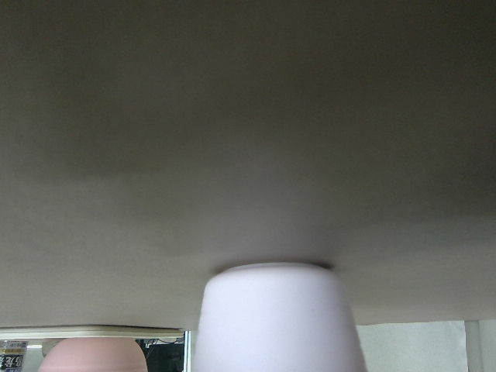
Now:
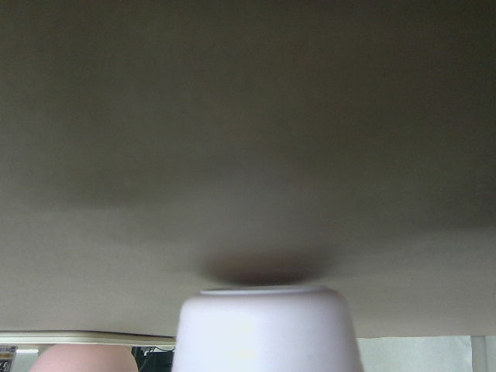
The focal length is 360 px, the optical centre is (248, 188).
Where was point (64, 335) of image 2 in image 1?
[77, 329]
